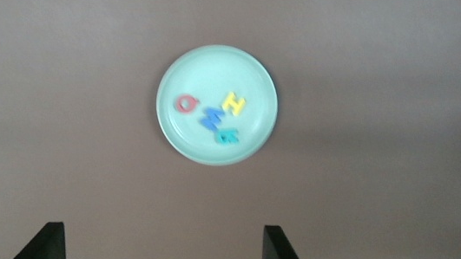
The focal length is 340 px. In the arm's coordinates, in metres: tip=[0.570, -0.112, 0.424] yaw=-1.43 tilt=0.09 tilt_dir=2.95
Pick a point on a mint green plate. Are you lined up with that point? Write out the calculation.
Mint green plate: pixel (216, 104)
Where the gripper would land: (186, 109)
Error right in the image ≈ 0.052 m
Error up in the image ≈ 0.008 m
Image right, in the arm's axes = (cos(yaw), sin(yaw)) = (cos(-1.43), sin(-1.43)) = (0.140, -0.990)
Image up, in the arm's axes = (-sin(yaw), cos(yaw)) = (0.990, 0.140)
Move = error right * image right + error up * image up = 0.052 * (0.140, -0.990) + 0.008 * (0.990, 0.140) = (0.015, -0.050) m
New position = tip + move = (0.570, -0.112) + (0.015, -0.050) = (0.585, -0.162) m
Distance to move = sqrt(0.015^2 + (-0.050)^2) = 0.052 m
Lined up (within 0.02 m)? 0.052 >= 0.02, so no
